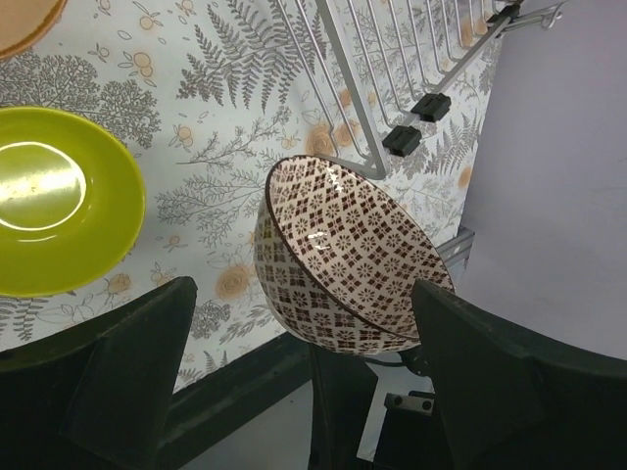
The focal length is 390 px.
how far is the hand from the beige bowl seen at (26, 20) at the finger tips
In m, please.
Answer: roughly 0.177 meters
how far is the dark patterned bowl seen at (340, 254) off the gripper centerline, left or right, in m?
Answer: right by 0.022 meters
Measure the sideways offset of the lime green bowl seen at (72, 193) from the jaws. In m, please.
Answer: left by 0.160 meters
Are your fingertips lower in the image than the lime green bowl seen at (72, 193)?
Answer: yes
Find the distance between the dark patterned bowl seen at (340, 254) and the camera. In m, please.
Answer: roughly 0.231 meters
